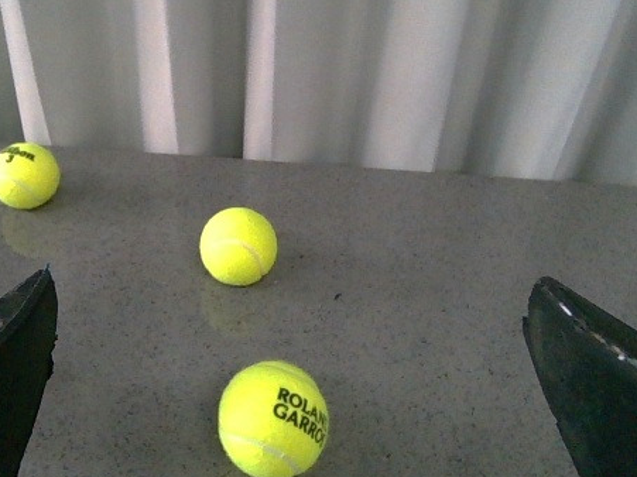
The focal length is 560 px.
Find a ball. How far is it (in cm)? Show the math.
Position in the image: (271, 418)
Edges: (219, 421), (328, 421)
Apparent span = 328 - 219 = 109 px
Actual span ≈ 6.3 cm
Distance from the camera = focal length × actual span / apparent span = 560 × 6.3 / 109 = 32.4 cm
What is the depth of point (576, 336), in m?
0.085
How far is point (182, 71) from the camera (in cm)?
64.5
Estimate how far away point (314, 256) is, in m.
0.536
